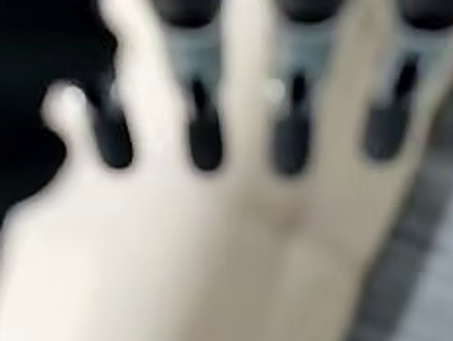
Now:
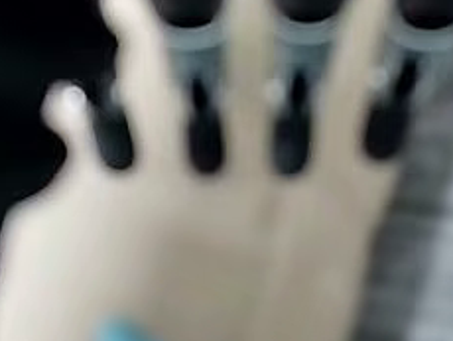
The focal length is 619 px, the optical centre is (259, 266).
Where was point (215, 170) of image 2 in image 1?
on the gripper
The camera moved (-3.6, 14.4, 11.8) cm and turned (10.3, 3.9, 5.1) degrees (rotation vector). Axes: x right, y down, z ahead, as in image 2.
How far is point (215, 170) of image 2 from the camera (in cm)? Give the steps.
Match in image 1: it moves with the camera, so can't triangulate
Depth ≈ 14.5 cm
